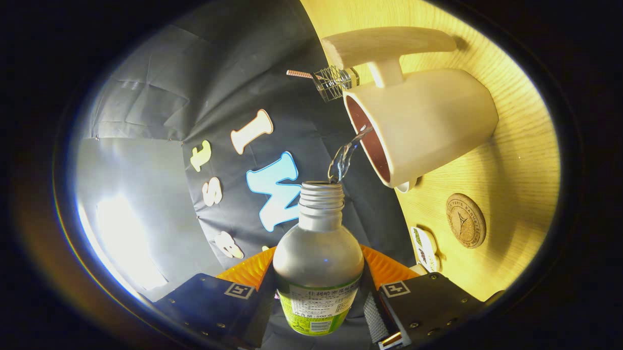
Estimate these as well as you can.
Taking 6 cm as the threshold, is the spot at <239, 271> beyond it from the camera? yes
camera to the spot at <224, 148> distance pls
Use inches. 36.9 in
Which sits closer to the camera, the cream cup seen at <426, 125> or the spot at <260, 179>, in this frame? the cream cup seen at <426, 125>
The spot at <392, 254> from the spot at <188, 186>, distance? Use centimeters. 156.2 cm
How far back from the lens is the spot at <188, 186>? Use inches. 45.4 in
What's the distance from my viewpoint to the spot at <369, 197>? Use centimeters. 62.2 cm
